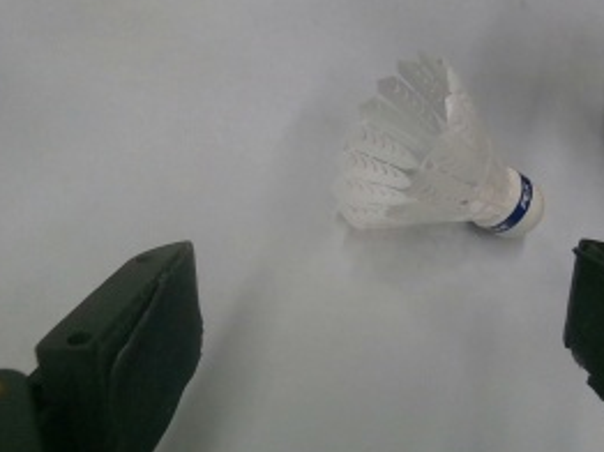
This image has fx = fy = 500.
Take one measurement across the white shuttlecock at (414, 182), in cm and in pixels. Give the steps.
True size ≈ 5.4 cm
Edges: (356, 225), (485, 132)
Apparent size = sqrt((485 - 356)^2 + (225 - 132)^2) = 159 px
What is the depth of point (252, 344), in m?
0.154
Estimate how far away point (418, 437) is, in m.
0.159
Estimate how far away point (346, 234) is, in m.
0.185
